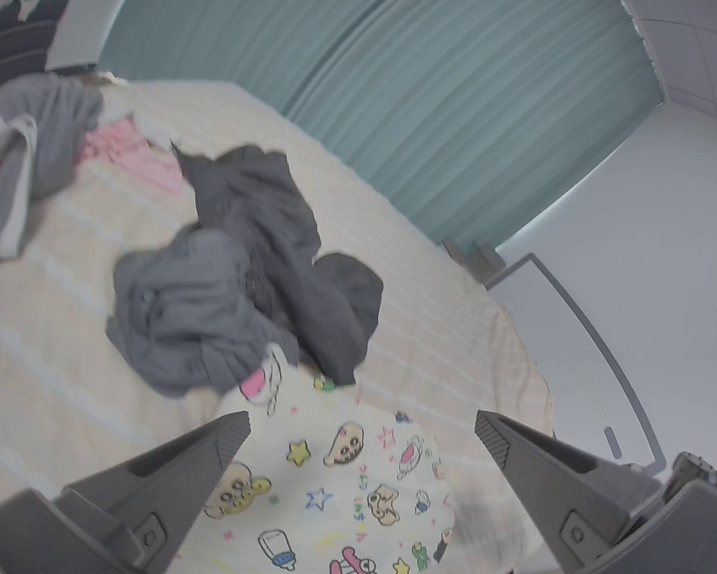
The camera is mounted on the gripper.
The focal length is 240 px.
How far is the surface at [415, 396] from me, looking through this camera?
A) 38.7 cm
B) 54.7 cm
A) 38.7 cm
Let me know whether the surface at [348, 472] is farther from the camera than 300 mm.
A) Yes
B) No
B) No
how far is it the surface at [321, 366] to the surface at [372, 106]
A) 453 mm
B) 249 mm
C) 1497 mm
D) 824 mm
C) 1497 mm
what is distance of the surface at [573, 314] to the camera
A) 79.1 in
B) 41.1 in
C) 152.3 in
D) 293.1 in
B) 41.1 in
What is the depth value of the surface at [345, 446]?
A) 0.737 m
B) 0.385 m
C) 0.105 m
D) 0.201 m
D) 0.201 m
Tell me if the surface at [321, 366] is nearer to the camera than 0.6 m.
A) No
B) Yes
B) Yes
